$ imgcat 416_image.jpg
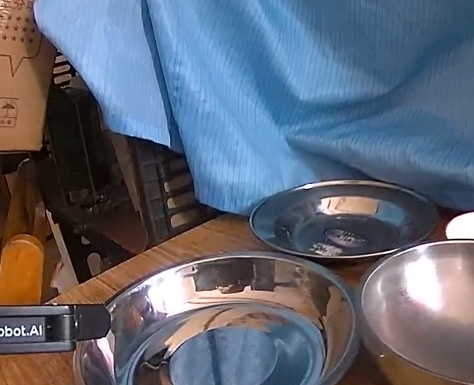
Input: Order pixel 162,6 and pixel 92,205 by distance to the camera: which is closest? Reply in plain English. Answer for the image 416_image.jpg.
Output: Pixel 162,6, it seems.
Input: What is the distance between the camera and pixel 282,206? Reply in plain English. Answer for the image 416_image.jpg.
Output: Estimated at 41.0 centimeters.
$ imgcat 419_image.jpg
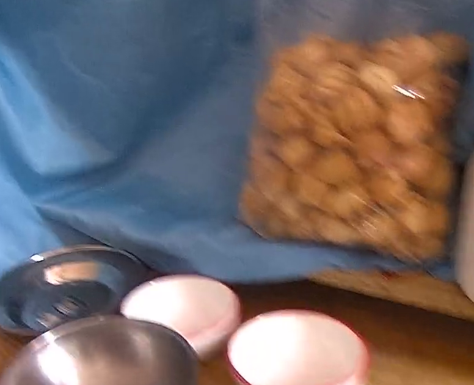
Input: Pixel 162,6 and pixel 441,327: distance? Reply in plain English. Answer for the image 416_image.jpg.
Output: Around 33.6 centimeters, point to point.
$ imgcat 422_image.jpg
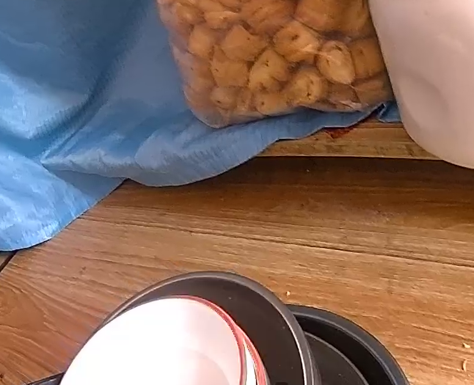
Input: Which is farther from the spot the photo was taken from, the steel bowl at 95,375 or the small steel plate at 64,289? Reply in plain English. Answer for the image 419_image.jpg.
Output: The small steel plate, I'd say.
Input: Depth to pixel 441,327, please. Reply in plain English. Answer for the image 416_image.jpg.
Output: Around 21.1 centimeters.
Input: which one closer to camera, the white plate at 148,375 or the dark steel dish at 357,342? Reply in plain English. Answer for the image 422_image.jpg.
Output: The white plate is closer.
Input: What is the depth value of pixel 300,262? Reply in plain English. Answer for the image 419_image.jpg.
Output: The camera is 31.8 centimeters from pixel 300,262.
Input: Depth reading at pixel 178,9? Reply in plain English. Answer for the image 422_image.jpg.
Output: Close to 28.1 centimeters.
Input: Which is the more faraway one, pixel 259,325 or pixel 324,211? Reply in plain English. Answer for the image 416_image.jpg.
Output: That would be pixel 324,211.
